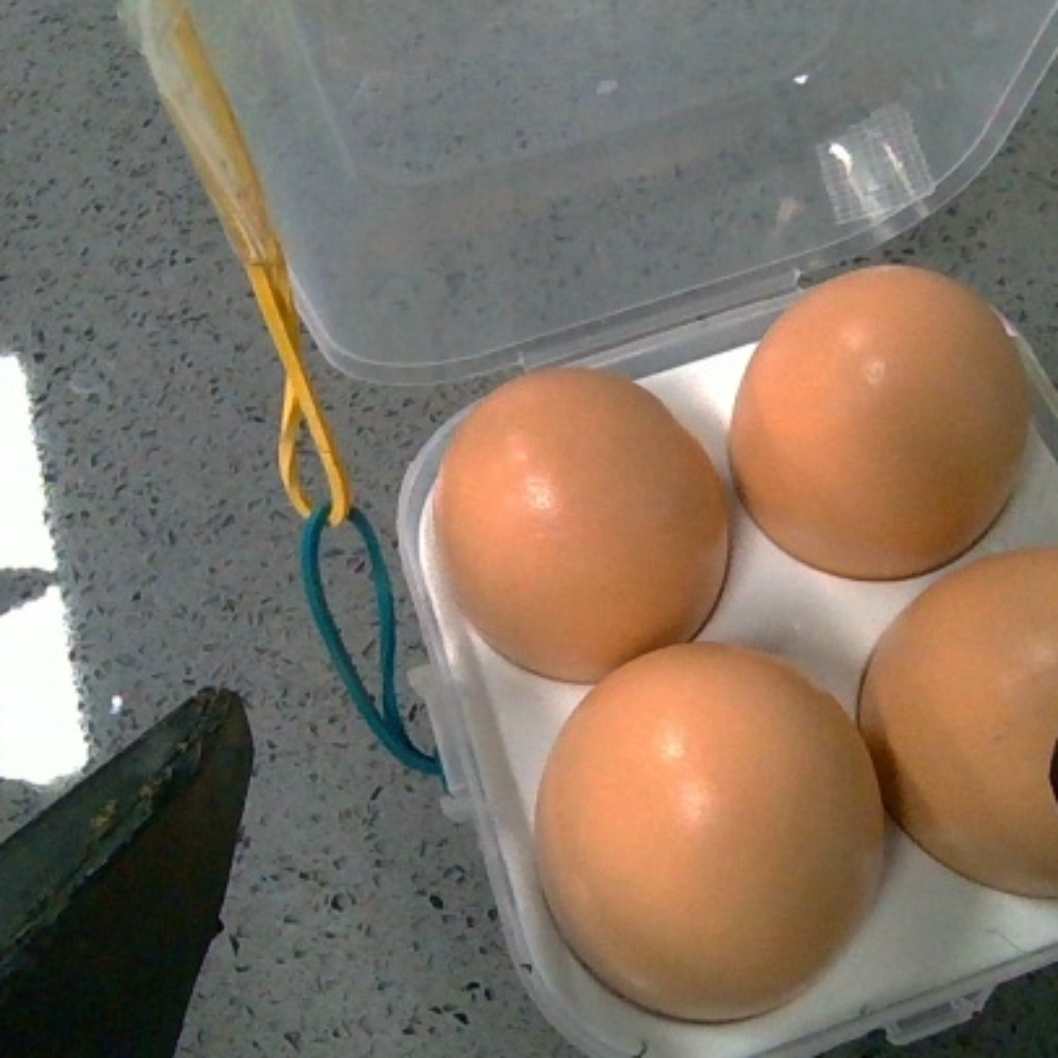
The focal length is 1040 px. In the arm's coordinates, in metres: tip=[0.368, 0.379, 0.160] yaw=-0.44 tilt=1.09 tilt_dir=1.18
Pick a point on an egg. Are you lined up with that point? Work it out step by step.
Egg: at (710, 832)
Going straight down, the gripper lands at: (634, 778)
Offset right in the image ≈ 0.007 m
Offset up in the image ≈ -0.006 m
Image right, in the arm's axes = (cos(yaw), sin(yaw)) = (cos(-0.44), sin(-0.44)) = (0.905, -0.426)
Image up, in the arm's axes = (-sin(yaw), cos(yaw)) = (0.426, 0.905)
Move = offset right × image right + offset up × image up = 0.007 × (0.905, -0.426) + (-0.006) × (0.426, 0.905) = (0.004, -0.008) m
New position = tip + move = (0.368, 0.379) + (0.004, -0.008) = (0.372, 0.371) m
Length of the move = √(0.004² + (-0.008)²) = 0.009 m
Lined up (within 0.02 m)? 0.009 < 0.02, so yes
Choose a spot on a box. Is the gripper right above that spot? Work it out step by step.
Box: at (798, 608)
Going straight down, the gripper lands at: (634, 778)
Offset right in the image ≈ 0.024 m
Offset up in the image ≈ 0.030 m
Image right, in the arm's axes = (cos(yaw), sin(yaw)) = (cos(-0.44), sin(-0.44)) = (0.905, -0.426)
Image up, in the arm's axes = (-sin(yaw), cos(yaw)) = (0.426, 0.905)
Move = offset right × image right + offset up × image up = 0.024 × (0.905, -0.426) + 0.030 × (0.426, 0.905) = (0.035, 0.017) m
New position = tip + move = (0.368, 0.379) + (0.035, 0.017) = (0.403, 0.396) m
Length of the move = √(0.035² + 0.017²) = 0.039 m
Lined up (within 0.02 m)? 0.039 ≥ 0.02, so no
